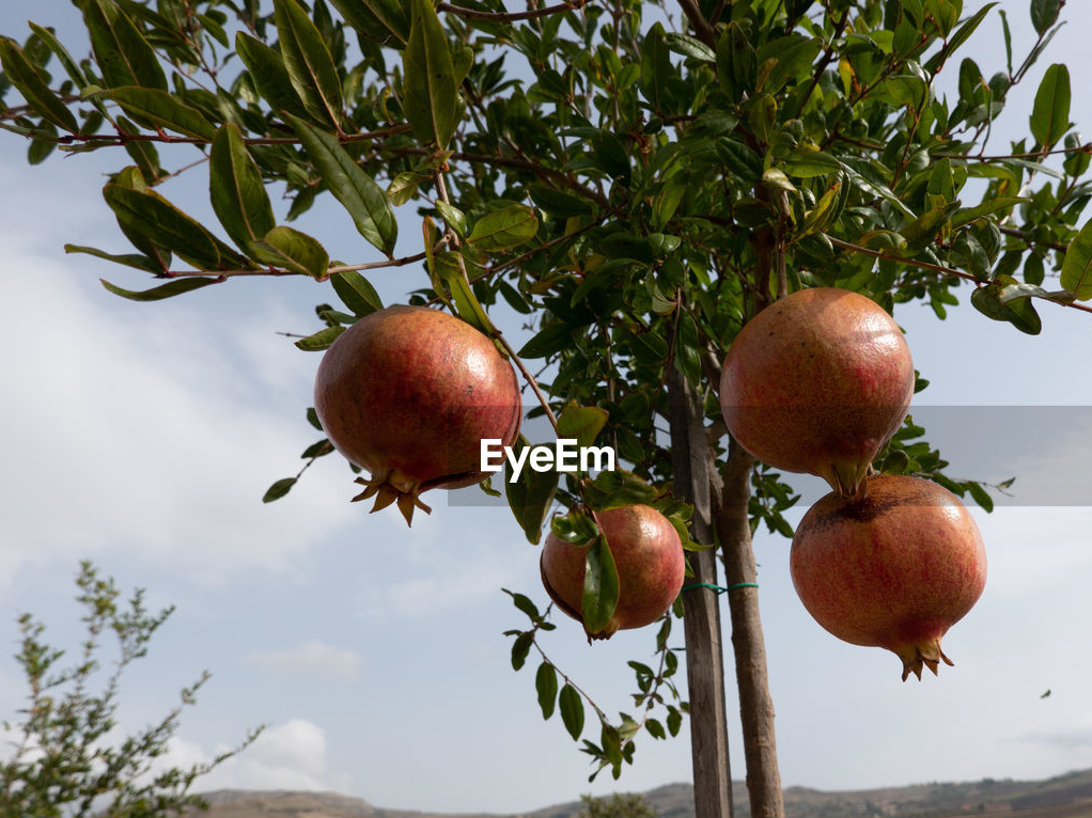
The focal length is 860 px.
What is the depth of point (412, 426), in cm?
37.4
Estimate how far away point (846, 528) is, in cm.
45.5
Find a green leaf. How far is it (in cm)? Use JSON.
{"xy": [169, 227], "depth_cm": 35.6}
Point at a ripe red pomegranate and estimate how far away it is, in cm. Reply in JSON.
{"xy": [414, 404], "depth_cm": 37.0}
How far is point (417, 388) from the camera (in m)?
0.37
